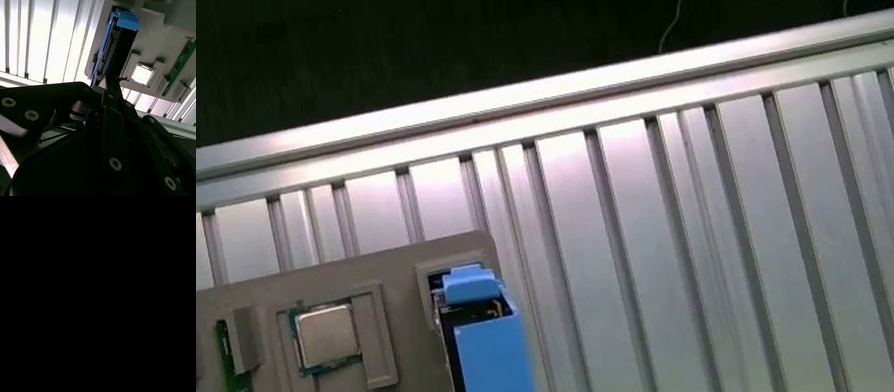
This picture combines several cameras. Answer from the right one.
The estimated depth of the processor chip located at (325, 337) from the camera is 294 millimeters.
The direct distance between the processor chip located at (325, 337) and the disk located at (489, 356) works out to 161 millimeters.
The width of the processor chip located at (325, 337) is 31 millimeters.
